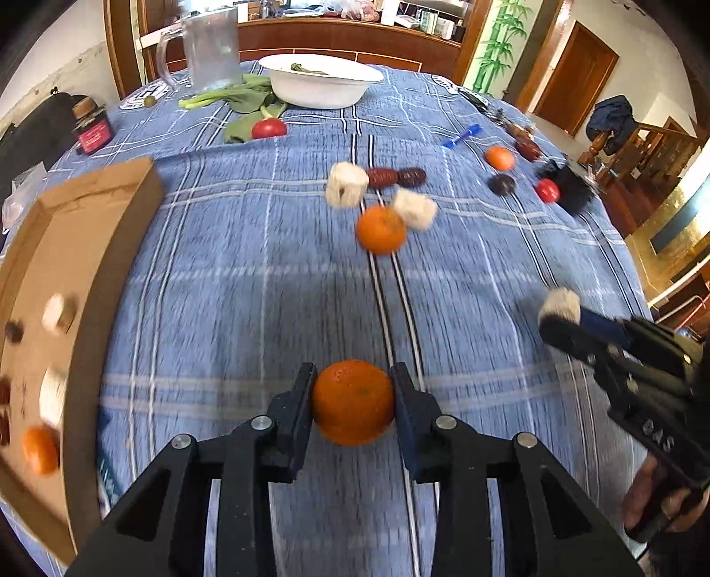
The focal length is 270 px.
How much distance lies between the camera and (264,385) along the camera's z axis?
0.130 metres

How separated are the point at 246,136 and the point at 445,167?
0.190 metres

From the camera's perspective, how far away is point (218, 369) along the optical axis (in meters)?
0.130

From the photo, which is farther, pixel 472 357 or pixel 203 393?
pixel 472 357

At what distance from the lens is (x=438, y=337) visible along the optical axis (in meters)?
0.156

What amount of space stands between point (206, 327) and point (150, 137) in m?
0.290

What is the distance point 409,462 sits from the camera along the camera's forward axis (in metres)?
0.070

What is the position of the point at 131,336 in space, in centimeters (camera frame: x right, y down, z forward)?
(-14.0, 2.3, 12.8)

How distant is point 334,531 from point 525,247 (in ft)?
0.831

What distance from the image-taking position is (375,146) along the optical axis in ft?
0.727

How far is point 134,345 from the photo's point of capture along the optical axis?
12.6cm

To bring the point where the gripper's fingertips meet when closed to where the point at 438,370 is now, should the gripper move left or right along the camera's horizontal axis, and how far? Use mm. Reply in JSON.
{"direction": "right", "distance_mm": 48}

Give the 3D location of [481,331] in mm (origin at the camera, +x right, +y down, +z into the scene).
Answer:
(82, 21, 161)

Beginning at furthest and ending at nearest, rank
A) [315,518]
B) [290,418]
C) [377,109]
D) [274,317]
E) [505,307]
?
[377,109], [505,307], [274,317], [315,518], [290,418]

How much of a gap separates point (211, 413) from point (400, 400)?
97mm

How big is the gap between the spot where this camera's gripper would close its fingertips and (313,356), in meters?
0.024

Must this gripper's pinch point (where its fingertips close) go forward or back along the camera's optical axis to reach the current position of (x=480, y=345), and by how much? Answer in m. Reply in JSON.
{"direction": "forward", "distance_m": 0.026}

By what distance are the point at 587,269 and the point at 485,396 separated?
200 mm

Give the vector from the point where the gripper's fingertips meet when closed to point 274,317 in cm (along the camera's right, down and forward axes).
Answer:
(-4.4, -2.5, 1.8)

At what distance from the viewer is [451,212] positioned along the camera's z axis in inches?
8.20

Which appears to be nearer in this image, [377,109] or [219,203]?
[219,203]

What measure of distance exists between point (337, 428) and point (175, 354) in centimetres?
10.2

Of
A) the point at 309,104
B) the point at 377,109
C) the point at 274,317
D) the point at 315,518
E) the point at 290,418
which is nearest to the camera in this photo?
the point at 290,418

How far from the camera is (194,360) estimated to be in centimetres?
12.9

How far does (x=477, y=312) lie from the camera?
0.549 ft

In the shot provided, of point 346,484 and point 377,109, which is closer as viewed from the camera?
point 346,484

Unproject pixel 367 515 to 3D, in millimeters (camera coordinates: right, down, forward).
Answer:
(7, 108, 105)
